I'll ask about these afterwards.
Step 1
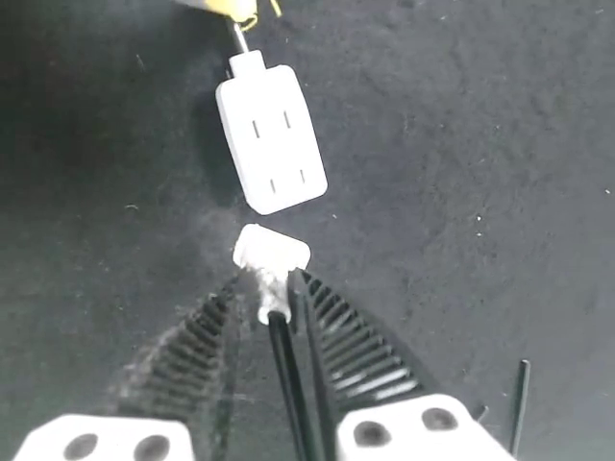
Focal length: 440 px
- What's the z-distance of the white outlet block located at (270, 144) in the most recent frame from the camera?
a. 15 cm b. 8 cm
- a. 15 cm
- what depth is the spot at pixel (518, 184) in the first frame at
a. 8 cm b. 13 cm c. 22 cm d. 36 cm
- c. 22 cm
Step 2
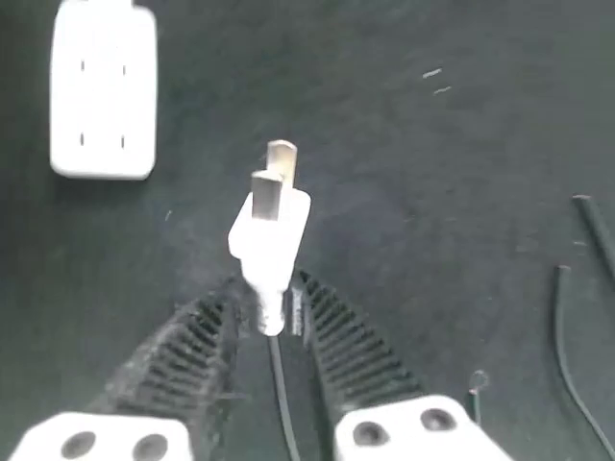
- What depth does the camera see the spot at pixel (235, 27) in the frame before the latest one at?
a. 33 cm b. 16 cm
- b. 16 cm
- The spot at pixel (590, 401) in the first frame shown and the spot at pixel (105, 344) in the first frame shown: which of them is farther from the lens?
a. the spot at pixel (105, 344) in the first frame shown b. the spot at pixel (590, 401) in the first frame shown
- b. the spot at pixel (590, 401) in the first frame shown
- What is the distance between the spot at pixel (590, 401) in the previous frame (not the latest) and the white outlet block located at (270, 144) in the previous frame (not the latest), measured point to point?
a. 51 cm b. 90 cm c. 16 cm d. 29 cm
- d. 29 cm
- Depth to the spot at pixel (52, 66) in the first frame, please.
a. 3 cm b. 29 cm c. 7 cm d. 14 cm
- d. 14 cm
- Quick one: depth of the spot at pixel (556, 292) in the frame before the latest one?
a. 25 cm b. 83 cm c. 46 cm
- a. 25 cm
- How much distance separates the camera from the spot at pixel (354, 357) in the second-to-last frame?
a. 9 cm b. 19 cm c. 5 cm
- a. 9 cm
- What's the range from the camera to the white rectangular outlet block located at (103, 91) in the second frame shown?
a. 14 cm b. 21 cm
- a. 14 cm
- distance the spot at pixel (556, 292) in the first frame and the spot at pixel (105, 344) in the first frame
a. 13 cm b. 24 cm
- b. 24 cm
